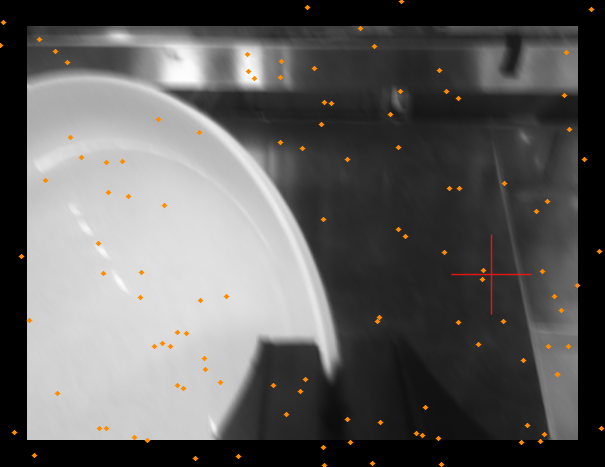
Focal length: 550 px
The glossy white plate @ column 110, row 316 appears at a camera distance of 17.6 centimeters.
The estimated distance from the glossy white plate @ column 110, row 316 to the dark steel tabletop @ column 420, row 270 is 35.3 centimeters.
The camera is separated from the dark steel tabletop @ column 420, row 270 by 48.8 centimeters.
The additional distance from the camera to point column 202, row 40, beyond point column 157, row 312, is 49.1 centimeters.
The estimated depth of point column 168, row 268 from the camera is 17.0 centimeters.
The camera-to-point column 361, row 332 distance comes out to 44.1 centimeters.
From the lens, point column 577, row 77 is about 60.3 centimeters away.
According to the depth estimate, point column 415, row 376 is 9.6 centimeters from the camera.
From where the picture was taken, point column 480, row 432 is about 8.0 centimeters away.
